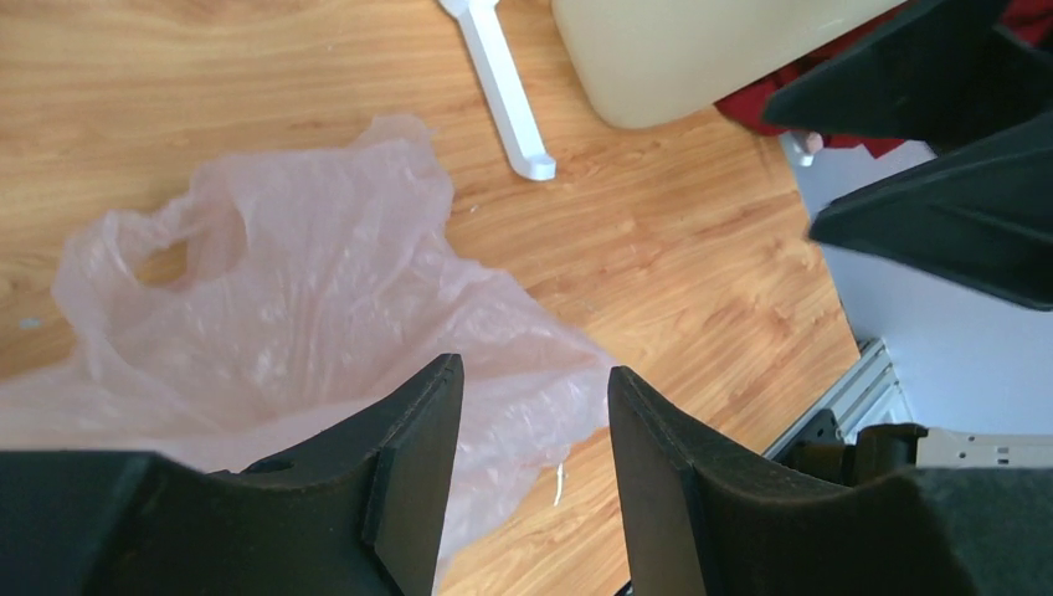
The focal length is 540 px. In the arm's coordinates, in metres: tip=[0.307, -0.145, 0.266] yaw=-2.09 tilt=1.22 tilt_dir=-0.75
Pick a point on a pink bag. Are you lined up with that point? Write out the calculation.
Pink bag: at (327, 294)
Where the gripper would land if lowered vertically: (332, 418)
Error right in the image ≈ -0.026 m
Error up in the image ≈ 0.064 m
Image right, in the arm's axes = (cos(yaw), sin(yaw)) = (cos(-2.09), sin(-2.09)) = (-0.496, -0.868)
Image up, in the arm's axes = (-sin(yaw), cos(yaw)) = (0.868, -0.496)
Move = error right × image right + error up × image up = -0.026 × (-0.496, -0.868) + 0.064 × (0.868, -0.496) = (0.068, -0.009) m
New position = tip + move = (0.307, -0.145) + (0.068, -0.009) = (0.375, -0.154) m
Length of the move = √(0.068² + (-0.009)²) = 0.069 m
Lined up (within 0.02 m)? 0.069 ≥ 0.02, so no
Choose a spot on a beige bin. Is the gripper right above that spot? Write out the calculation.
Beige bin: at (663, 52)
Where the gripper would land if lowered vertically: (332, 418)
Error right in the image ≈ 0.213 m
Error up in the image ≈ 0.318 m
Image right, in the arm's axes = (cos(yaw), sin(yaw)) = (cos(-2.09), sin(-2.09)) = (-0.496, -0.868)
Image up, in the arm's axes = (-sin(yaw), cos(yaw)) = (0.868, -0.496)
Move = error right × image right + error up × image up = 0.213 × (-0.496, -0.868) + 0.318 × (0.868, -0.496) = (0.170, -0.343) m
New position = tip + move = (0.307, -0.145) + (0.170, -0.343) = (0.477, -0.488) m
Length of the move = √(0.170² + (-0.343)²) = 0.383 m
Lined up (within 0.02 m)? 0.383 ≥ 0.02, so no
